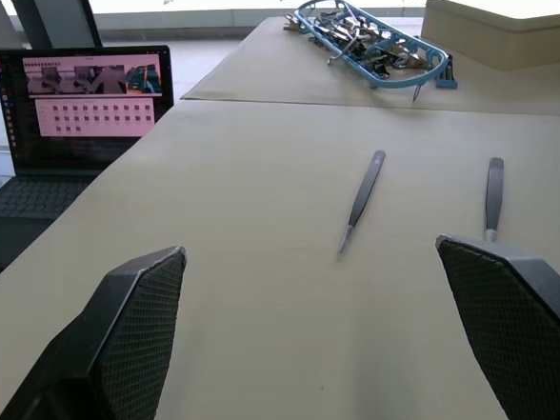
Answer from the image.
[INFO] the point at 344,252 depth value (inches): 8.3
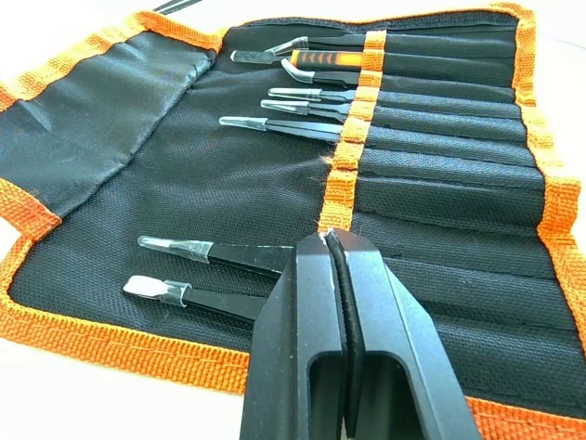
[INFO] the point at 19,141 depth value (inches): 6.0
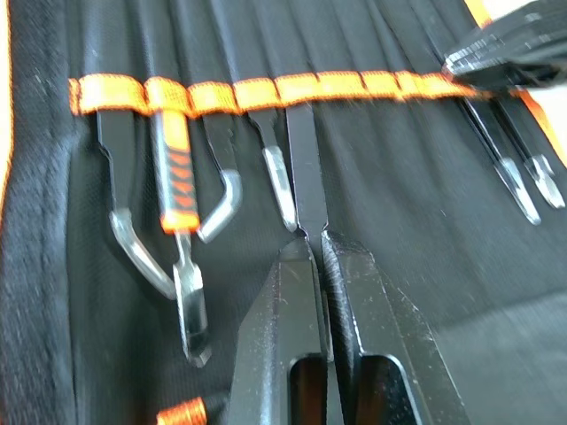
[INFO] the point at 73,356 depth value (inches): 3.1
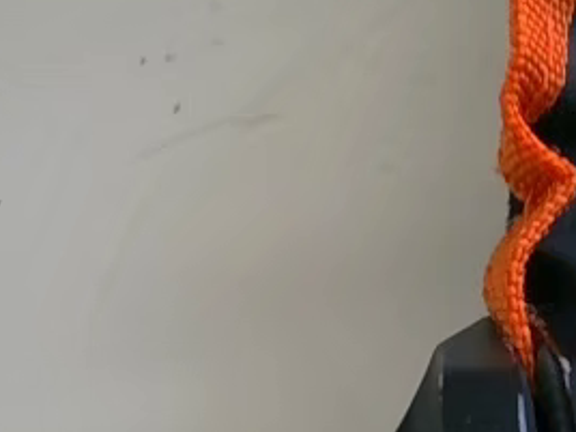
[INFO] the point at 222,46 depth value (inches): 5.5
